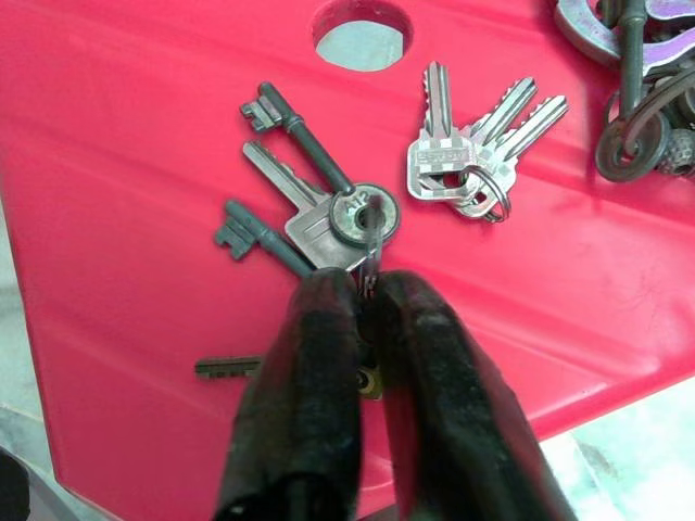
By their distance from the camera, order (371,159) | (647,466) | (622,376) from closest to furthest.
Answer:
(622,376), (371,159), (647,466)

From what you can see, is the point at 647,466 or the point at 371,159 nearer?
the point at 371,159

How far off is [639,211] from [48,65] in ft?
0.621

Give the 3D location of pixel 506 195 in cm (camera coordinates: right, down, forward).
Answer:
(4.2, -1.6, 11.5)

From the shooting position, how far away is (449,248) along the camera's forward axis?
0.380 feet

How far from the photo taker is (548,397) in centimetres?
10.5

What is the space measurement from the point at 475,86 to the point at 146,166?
101 mm

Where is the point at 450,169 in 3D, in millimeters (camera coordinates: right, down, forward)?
(27, -23, 114)

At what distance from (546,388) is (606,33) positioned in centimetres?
9.5

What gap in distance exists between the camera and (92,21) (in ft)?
0.492

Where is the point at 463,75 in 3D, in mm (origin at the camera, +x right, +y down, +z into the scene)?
(34, -53, 127)

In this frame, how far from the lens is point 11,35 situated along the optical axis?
15.2 cm

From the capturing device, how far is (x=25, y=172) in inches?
5.42

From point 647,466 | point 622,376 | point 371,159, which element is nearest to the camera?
point 622,376

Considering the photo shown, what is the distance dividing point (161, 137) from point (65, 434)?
8.8 cm

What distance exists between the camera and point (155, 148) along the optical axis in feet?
0.437

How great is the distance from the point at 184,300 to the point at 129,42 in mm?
93

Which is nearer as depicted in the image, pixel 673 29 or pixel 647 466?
pixel 673 29

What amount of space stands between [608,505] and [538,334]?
1.686 ft

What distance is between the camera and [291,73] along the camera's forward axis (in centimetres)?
13.5

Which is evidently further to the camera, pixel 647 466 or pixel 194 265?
pixel 647 466

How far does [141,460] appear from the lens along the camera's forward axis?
4.40 inches

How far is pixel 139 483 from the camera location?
0.111 m
